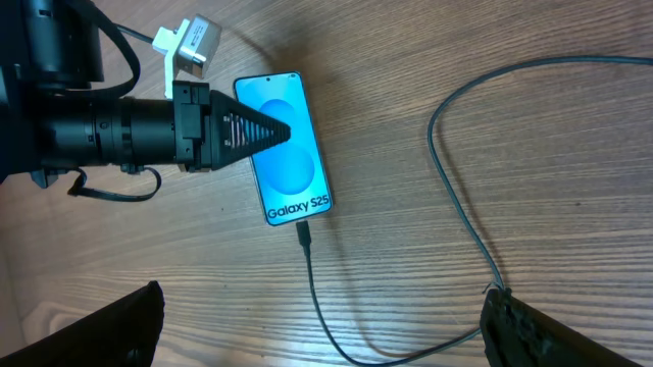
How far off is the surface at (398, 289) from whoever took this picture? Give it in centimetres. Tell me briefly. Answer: From the viewpoint of this photo, the surface at (398, 289) is 32.0 centimetres away.
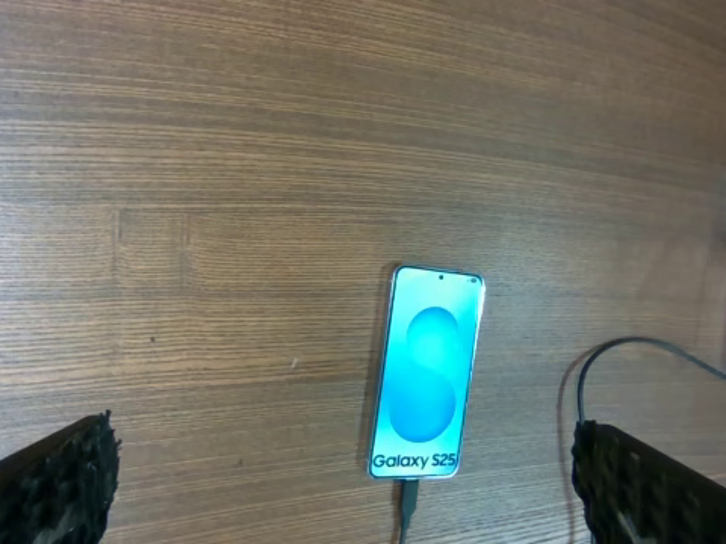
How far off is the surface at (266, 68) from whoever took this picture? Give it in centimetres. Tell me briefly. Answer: From the viewpoint of this photo, the surface at (266, 68) is 29.5 centimetres away.
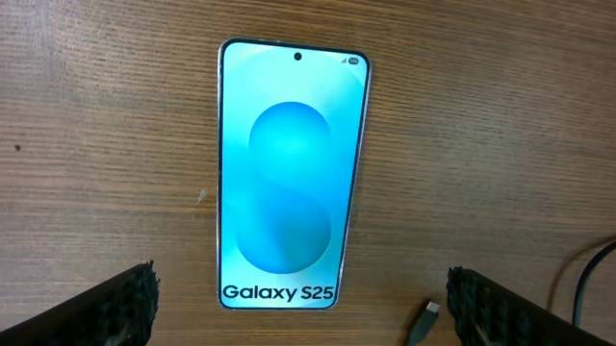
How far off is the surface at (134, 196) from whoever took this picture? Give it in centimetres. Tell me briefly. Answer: From the viewpoint of this photo, the surface at (134, 196) is 16.0 centimetres away.
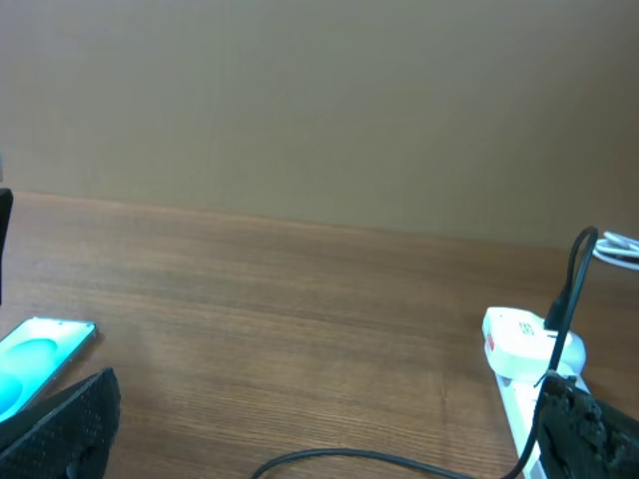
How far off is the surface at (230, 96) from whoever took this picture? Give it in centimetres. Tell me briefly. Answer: From the viewpoint of this photo, the surface at (230, 96) is 58.4 centimetres away.
